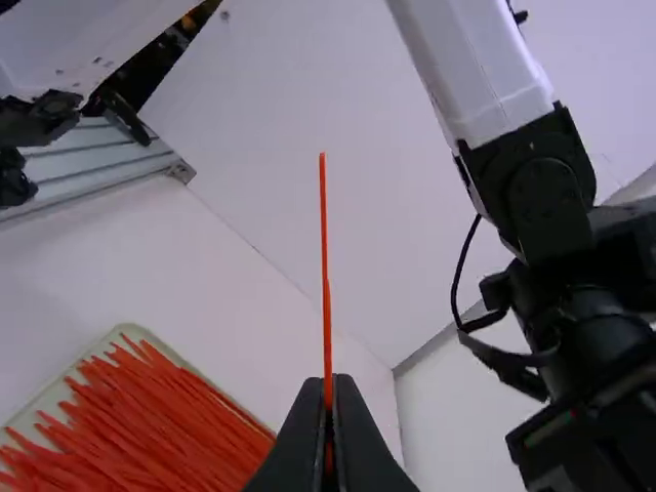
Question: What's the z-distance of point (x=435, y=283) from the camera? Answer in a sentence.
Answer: Point (x=435, y=283) appears at a camera distance of 0.862 meters.

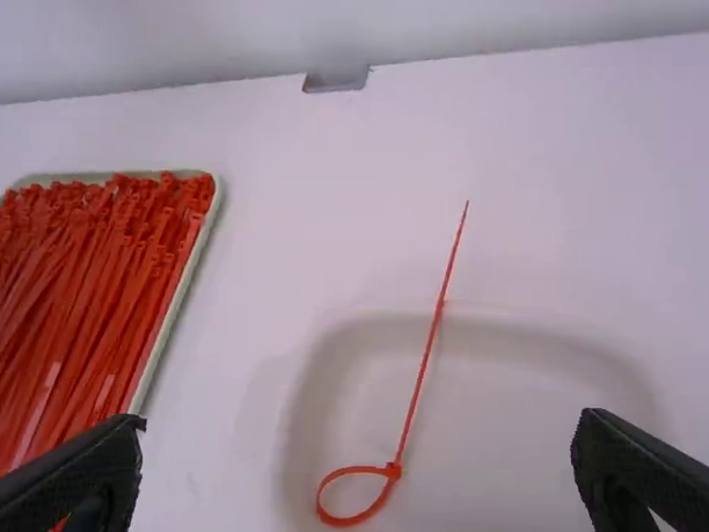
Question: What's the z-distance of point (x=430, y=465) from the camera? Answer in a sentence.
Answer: Point (x=430, y=465) appears at a camera distance of 0.248 meters.

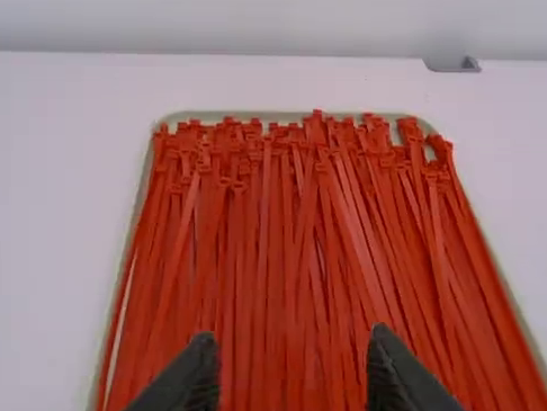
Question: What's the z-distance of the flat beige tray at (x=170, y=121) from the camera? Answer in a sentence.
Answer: The flat beige tray at (x=170, y=121) appears at a camera distance of 0.410 meters.

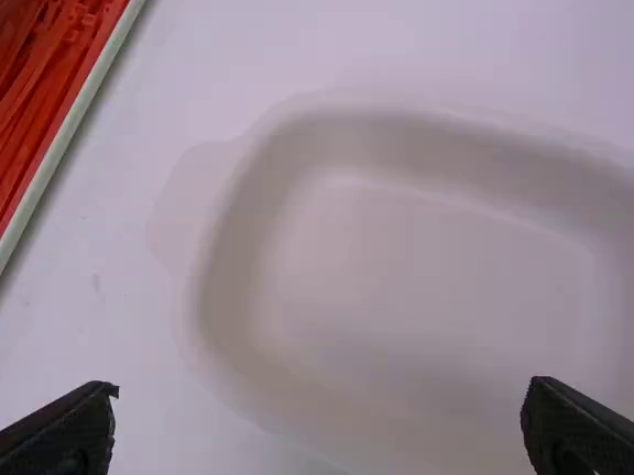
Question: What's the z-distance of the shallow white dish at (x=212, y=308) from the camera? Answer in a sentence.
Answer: The shallow white dish at (x=212, y=308) appears at a camera distance of 0.182 meters.

